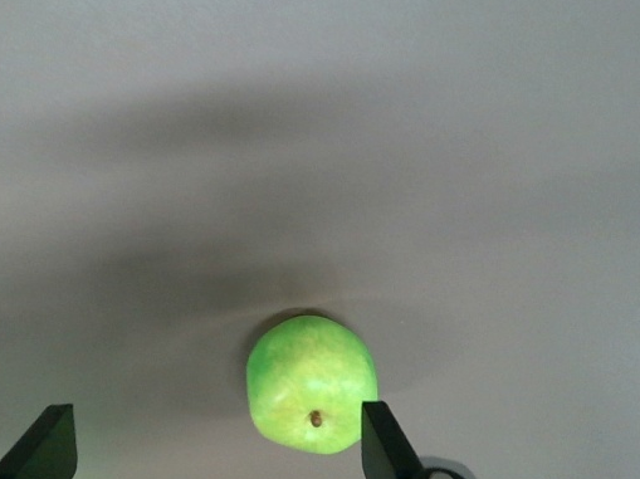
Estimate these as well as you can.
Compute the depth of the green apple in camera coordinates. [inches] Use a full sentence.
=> The green apple appears at a camera distance of 10.6 inches.
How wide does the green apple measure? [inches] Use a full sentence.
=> Width-wise, the green apple comes in at 3.0 inches.
